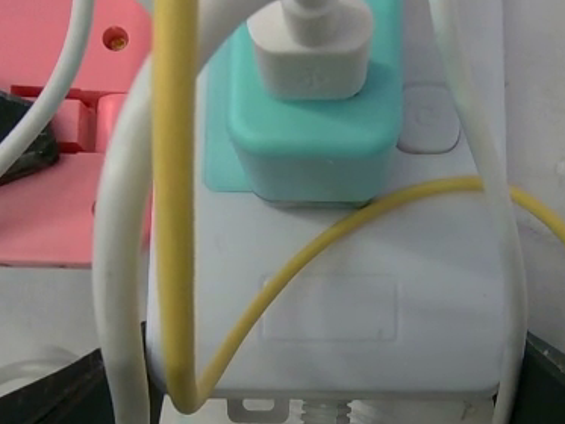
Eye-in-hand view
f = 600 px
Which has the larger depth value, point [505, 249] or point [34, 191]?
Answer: point [34, 191]
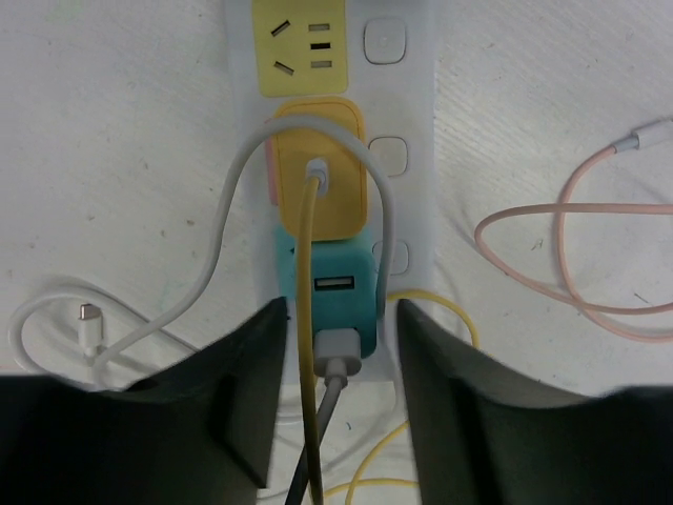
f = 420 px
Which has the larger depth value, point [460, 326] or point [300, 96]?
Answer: point [460, 326]
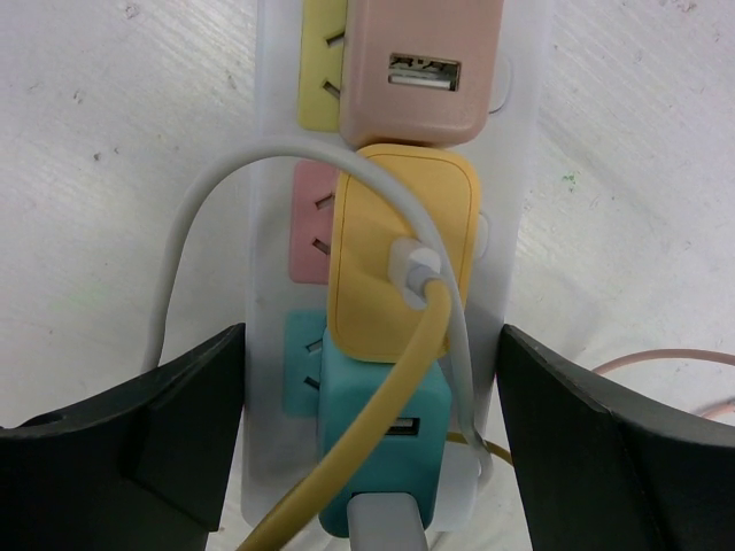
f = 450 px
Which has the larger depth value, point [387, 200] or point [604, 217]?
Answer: point [604, 217]
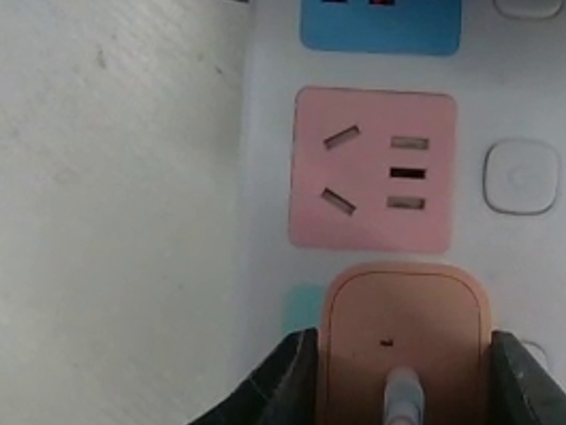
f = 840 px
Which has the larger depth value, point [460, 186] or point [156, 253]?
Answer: point [156, 253]
